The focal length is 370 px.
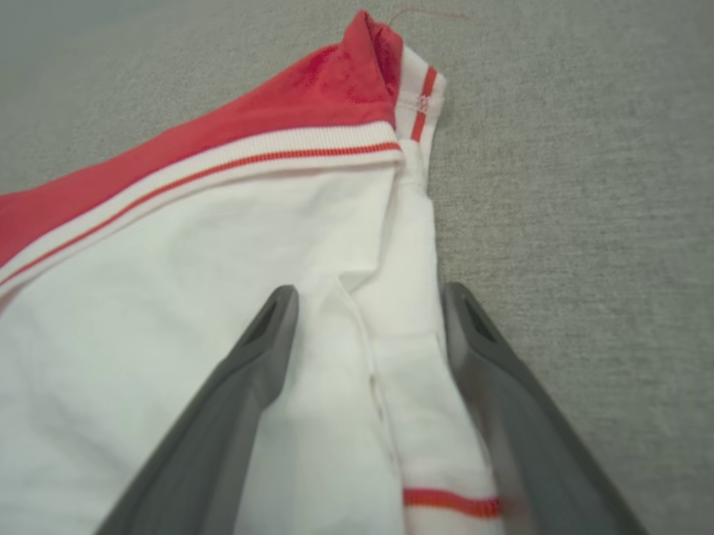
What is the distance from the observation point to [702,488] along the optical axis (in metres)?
0.07

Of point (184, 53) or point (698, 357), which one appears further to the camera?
point (184, 53)

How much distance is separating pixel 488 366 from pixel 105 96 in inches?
10.65

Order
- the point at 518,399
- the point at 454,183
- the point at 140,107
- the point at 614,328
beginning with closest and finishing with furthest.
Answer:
the point at 518,399 < the point at 614,328 < the point at 454,183 < the point at 140,107

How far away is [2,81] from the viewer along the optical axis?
13.17 inches

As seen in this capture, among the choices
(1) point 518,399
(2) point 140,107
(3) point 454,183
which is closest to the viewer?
(1) point 518,399

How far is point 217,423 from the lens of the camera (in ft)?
0.22

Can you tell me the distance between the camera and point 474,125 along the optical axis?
13.1cm

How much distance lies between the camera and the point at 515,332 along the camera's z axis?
3.78 inches

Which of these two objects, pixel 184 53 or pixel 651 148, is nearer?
pixel 651 148

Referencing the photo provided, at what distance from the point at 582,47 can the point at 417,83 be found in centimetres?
6.8

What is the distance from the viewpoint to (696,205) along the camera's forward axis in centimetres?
9.9

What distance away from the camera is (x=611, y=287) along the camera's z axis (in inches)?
3.73

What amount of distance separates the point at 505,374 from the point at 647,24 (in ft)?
0.51

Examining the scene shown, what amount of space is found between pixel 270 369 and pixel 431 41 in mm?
157

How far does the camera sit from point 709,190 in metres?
0.10

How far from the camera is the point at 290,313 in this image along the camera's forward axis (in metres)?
0.10

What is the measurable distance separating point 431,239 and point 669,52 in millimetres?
114

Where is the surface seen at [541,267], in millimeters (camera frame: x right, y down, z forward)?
(51, 0, 102)

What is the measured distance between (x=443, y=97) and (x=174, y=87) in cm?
15.3

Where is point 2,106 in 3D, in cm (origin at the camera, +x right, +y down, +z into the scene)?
(-28.8, -13.1, 28.7)

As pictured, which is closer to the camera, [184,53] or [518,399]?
[518,399]

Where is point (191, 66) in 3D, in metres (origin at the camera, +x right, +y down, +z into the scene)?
(-0.096, -0.117, 0.212)
